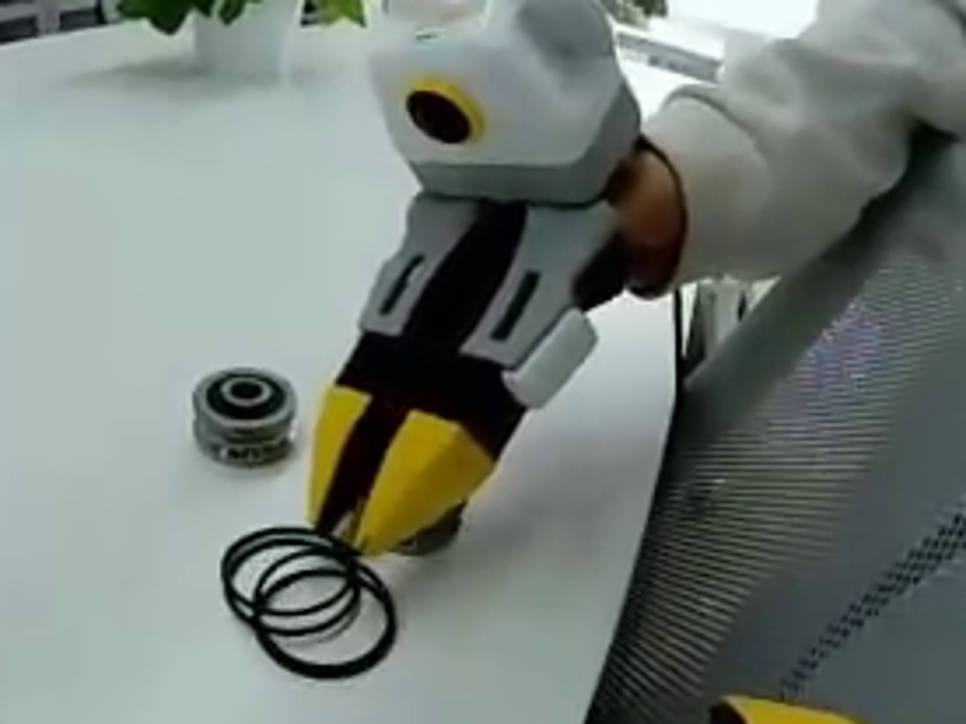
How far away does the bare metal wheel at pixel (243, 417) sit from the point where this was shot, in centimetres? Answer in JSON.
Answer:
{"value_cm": 28.4}
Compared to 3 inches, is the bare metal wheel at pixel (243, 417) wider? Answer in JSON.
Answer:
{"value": false}
